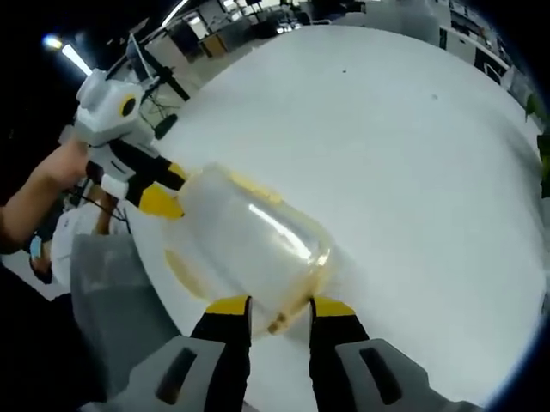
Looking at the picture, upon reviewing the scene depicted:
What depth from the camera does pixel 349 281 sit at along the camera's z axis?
178 mm

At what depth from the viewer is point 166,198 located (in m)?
0.16

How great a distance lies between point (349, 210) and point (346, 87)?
0.27m

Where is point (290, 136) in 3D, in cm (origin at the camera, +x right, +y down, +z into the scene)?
(1.9, -12.3, 27.6)

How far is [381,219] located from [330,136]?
0.14 metres

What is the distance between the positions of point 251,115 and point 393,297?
38.5cm

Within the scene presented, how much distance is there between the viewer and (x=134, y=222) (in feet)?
1.15

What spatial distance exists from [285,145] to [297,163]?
0.04 meters

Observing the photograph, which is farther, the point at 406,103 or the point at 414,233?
the point at 406,103

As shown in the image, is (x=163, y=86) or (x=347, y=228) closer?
(x=347, y=228)

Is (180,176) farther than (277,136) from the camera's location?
No

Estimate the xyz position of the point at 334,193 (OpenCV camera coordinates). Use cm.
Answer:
(7.0, -2.3, 21.8)

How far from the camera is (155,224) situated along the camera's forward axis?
1.029 feet

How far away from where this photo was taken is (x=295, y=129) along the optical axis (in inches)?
10.94

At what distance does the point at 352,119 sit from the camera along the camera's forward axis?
250 millimetres

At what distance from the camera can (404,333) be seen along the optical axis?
0.431 ft

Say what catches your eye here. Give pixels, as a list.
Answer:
- grey chair [113,300]
- bright ceiling light [64,51]

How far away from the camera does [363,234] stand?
190mm
